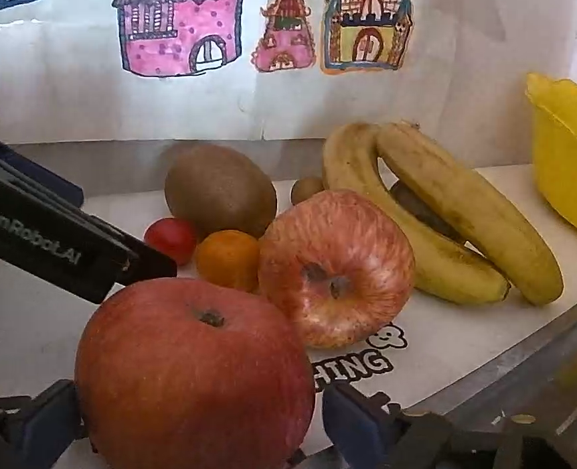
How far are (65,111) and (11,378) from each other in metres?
0.156

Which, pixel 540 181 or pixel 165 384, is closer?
pixel 165 384

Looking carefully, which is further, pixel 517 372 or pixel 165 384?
pixel 517 372

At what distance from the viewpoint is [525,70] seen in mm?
451

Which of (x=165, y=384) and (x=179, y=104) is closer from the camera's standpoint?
(x=165, y=384)

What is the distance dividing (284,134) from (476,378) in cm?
20.9

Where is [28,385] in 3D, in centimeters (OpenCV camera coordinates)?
(-9.6, 5.6, 16.3)

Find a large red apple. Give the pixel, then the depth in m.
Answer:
(197,390), 0.109 m

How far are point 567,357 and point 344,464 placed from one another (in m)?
0.157

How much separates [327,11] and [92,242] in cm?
24.6

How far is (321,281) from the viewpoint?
0.190 meters

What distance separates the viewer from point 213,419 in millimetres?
109

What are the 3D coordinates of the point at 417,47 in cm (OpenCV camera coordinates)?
(10.5, -14.6, 36.7)

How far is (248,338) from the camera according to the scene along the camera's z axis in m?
0.120

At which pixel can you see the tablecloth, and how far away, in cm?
(9, 316), 19.2 cm

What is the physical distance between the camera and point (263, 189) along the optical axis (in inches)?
10.15

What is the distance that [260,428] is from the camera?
0.114 metres

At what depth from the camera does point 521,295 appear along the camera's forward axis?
28.0cm

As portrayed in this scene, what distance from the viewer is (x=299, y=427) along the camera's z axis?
125mm
